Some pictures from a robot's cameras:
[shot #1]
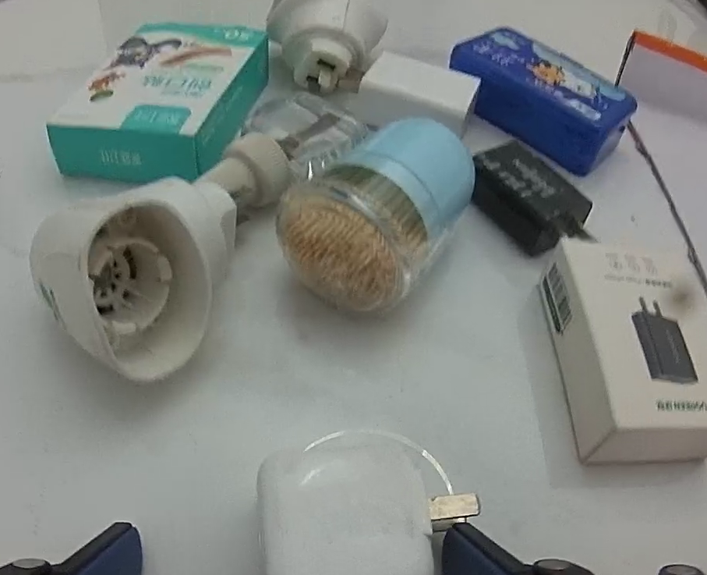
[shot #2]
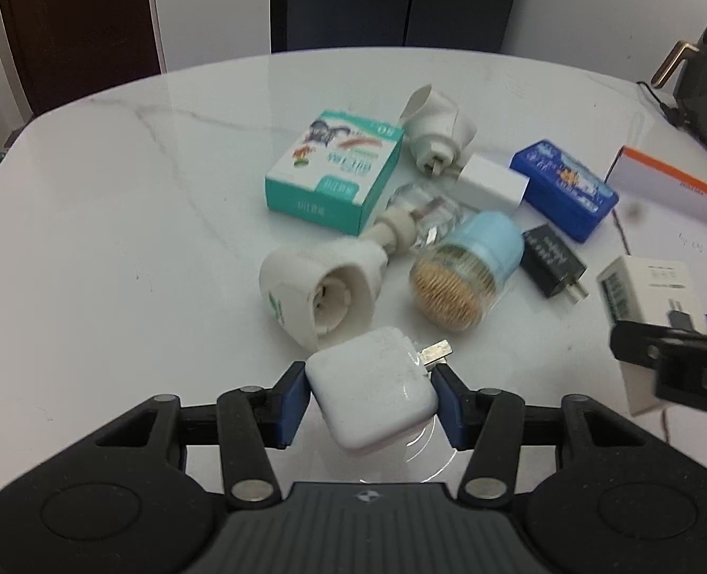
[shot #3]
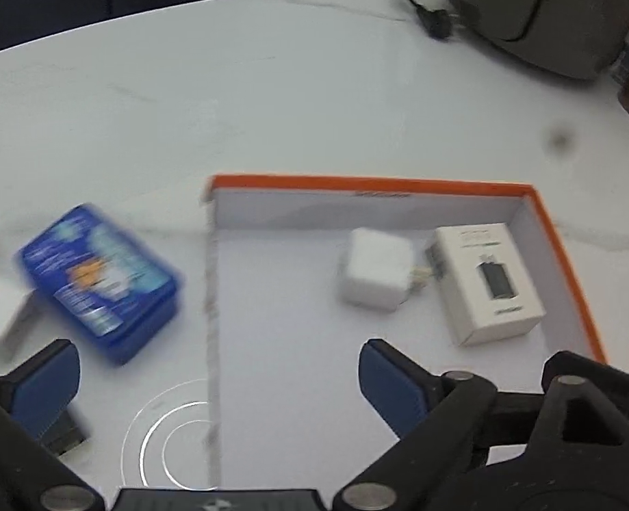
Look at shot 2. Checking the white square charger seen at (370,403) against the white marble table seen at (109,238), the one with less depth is the white square charger.
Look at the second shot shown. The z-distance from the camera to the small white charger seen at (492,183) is 27.1 centimetres.
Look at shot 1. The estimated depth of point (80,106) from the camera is 22.2 centimetres.
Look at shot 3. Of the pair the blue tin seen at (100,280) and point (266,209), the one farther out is point (266,209).
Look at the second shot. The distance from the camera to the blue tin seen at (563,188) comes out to 26.8 centimetres.
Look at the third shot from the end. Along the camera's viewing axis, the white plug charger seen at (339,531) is 12.6 centimetres out.
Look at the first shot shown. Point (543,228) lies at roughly 21.7 centimetres from the camera.
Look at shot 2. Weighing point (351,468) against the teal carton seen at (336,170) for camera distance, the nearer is point (351,468).
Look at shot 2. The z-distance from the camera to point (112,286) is 23.1 centimetres.
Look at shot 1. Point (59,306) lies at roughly 15.1 centimetres from the camera.
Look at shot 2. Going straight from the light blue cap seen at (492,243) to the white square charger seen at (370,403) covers 12.5 centimetres.
